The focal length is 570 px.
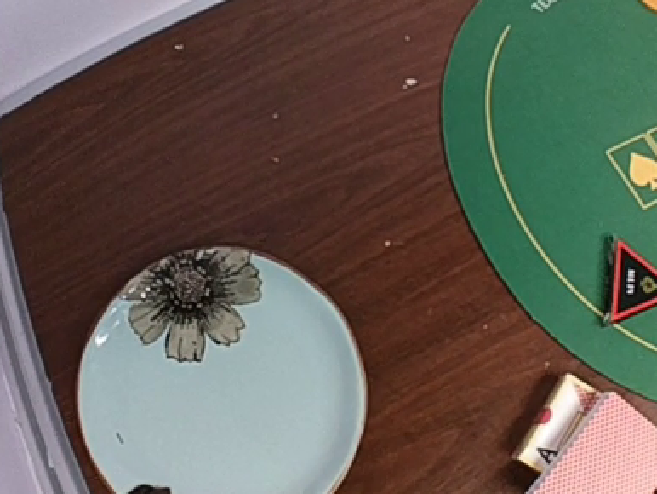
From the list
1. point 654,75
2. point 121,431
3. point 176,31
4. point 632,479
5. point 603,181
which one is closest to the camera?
point 632,479

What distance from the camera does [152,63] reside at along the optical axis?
0.489 m

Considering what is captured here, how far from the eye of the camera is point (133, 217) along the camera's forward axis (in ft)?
1.427

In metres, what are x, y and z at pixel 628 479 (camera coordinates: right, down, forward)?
(0.179, 0.144, 0.296)

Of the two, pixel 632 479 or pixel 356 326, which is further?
pixel 356 326

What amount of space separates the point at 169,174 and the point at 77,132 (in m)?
0.110

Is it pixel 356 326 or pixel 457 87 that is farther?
pixel 457 87

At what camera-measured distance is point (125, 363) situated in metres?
0.381

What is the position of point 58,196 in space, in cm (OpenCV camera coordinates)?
(-22.9, -4.1, 45.0)

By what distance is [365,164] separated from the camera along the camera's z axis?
429 millimetres

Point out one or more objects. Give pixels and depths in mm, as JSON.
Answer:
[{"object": "triangular marker", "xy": [637, 281], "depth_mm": 363}, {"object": "green mat", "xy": [574, 96], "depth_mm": 431}]

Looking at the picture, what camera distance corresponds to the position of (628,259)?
368mm

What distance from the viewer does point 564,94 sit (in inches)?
16.99

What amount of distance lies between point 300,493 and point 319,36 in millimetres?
365

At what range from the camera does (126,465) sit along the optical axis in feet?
1.166

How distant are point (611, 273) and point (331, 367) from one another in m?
0.209

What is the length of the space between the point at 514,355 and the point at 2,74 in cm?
52.6

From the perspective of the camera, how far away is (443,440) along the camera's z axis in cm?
35.4
